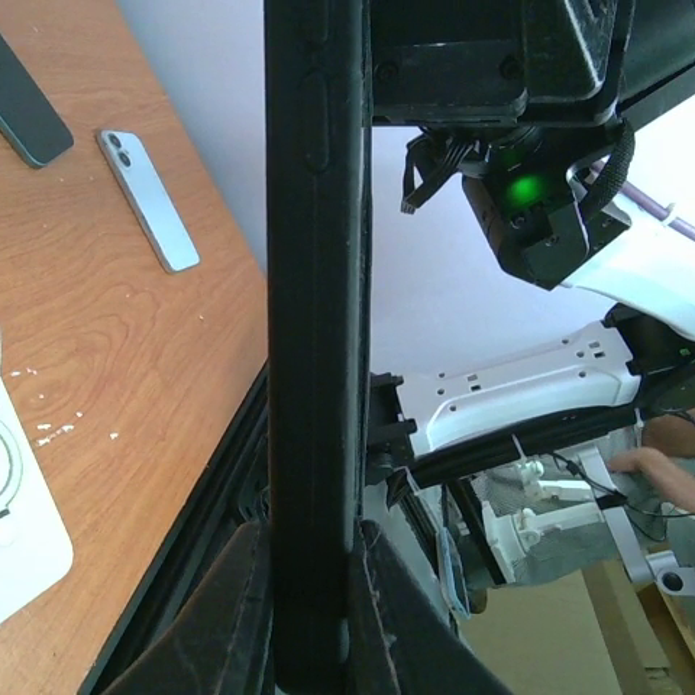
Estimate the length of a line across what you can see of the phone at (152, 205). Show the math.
Physical size ≈ 14.4 cm
Edges: (113, 130), (185, 268)
Size in pixels = √((185 − 113)² + (268 − 130)²) = 156 px
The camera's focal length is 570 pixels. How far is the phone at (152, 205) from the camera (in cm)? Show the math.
Distance from the camera = focal length × physical size / size in pixels = 570 × 14.4 / 156 = 52.6 cm
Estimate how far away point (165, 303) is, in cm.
52.2
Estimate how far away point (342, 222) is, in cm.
7.3
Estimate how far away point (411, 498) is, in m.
1.02
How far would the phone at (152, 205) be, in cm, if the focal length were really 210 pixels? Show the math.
Distance from the camera = focal length × physical size / size in pixels = 210 × 14.4 / 156 = 19.4 cm
